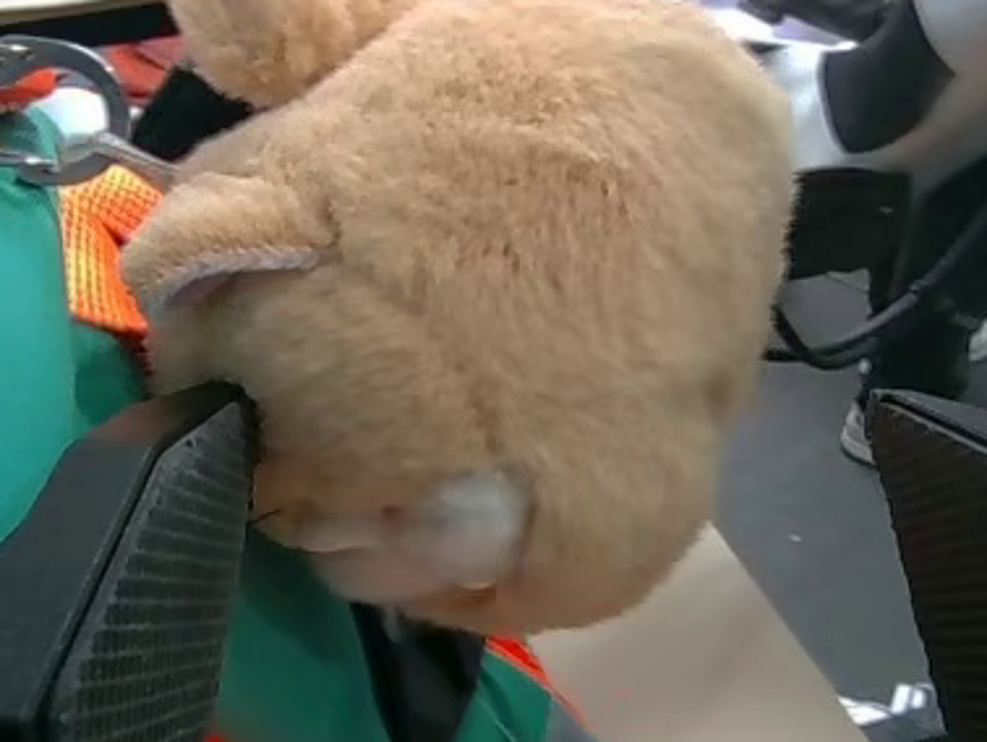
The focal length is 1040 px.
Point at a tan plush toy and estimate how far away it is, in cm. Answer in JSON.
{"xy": [481, 259], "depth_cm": 11.0}
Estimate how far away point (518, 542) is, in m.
0.12
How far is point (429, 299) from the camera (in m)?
0.11
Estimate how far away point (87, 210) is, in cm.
15.1
